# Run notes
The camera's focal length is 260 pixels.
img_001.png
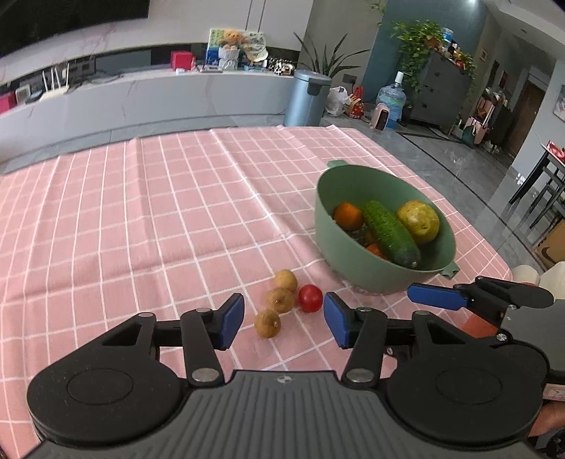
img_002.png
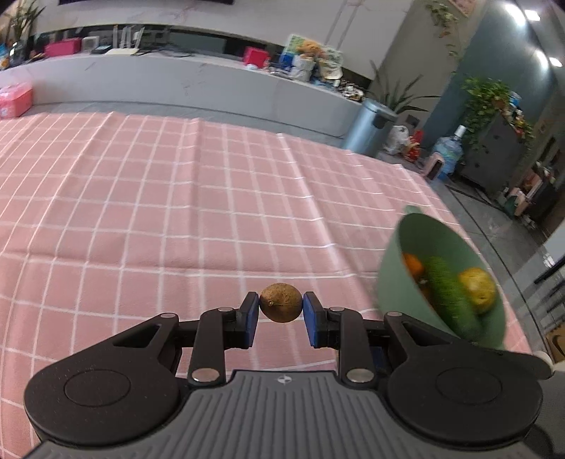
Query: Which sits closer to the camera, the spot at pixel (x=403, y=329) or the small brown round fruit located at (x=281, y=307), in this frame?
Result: The spot at pixel (x=403, y=329)
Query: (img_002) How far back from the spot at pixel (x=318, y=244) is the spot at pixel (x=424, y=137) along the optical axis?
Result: 193.5 cm
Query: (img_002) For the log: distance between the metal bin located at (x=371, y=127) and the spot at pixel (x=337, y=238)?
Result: 138.1 cm
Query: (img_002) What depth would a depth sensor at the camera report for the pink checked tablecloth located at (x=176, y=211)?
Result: 29.3 cm
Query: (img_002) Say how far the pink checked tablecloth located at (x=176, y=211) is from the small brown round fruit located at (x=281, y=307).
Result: 20.5 cm
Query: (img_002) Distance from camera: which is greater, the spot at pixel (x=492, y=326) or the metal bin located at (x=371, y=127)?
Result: The metal bin located at (x=371, y=127)
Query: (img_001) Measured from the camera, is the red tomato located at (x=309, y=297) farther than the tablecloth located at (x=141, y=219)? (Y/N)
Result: N
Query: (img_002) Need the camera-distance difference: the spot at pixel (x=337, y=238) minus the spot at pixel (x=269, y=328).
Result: 12.2 cm
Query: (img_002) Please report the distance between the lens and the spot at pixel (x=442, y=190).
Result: 200.7 cm
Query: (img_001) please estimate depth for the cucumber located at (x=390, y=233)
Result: 26.9 cm
